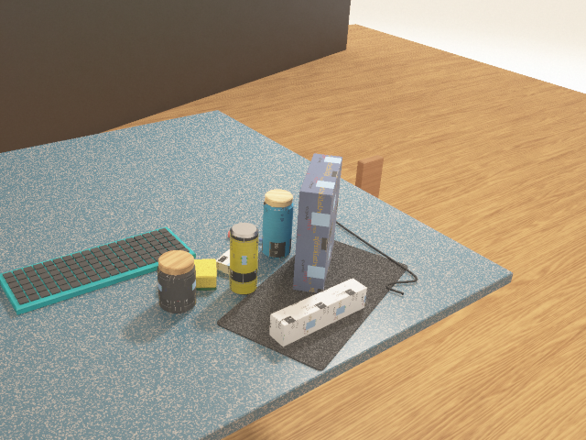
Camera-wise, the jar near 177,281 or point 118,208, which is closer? jar near 177,281
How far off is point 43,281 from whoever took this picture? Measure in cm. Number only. 120.1
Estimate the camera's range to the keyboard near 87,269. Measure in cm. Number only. 123.8
